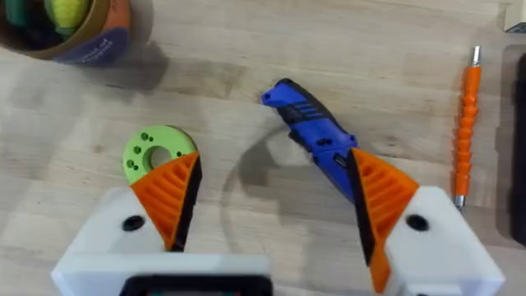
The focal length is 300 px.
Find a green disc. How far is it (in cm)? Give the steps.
Position in the image: (156, 136)
Edges: (123, 163), (183, 132)
Size in the image = sqrt((183 - 123)^2 + (163 - 132)^2) = 68 px
True size ≈ 8.4 cm
Depth = focal length * true size / size in the image = 300 * 8.4 / 68 = 37.1 cm
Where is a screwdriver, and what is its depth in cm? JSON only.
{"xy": [473, 72], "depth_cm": 36.3}
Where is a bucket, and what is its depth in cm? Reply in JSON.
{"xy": [97, 42], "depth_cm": 32.9}
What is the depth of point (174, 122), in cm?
39.1
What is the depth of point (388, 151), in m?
0.377
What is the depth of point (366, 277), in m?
0.377
